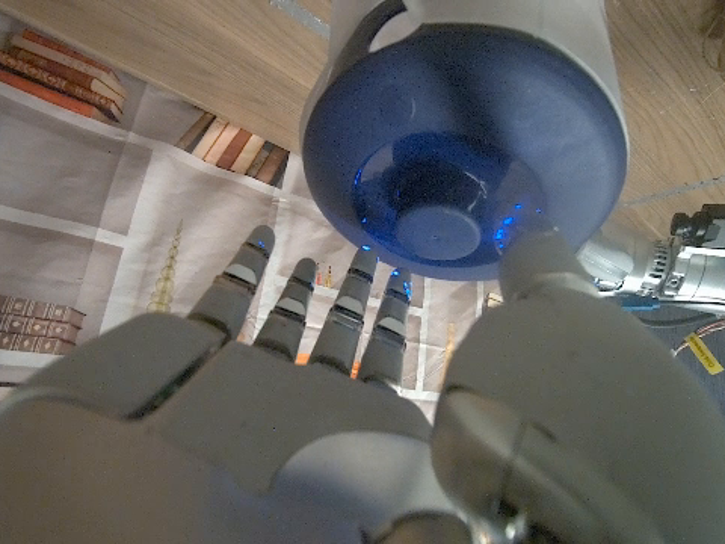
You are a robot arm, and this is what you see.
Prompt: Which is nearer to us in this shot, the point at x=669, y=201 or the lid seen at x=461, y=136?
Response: the lid seen at x=461, y=136

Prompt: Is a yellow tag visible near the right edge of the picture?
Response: Yes, it is.

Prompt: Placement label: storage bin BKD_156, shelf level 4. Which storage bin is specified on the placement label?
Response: Storage bin BKD_156.

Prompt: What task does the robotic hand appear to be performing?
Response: The robotic hand appears to be grasping or handling a blue and white container.

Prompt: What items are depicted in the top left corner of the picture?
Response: The items depicted in the top left corner are books.

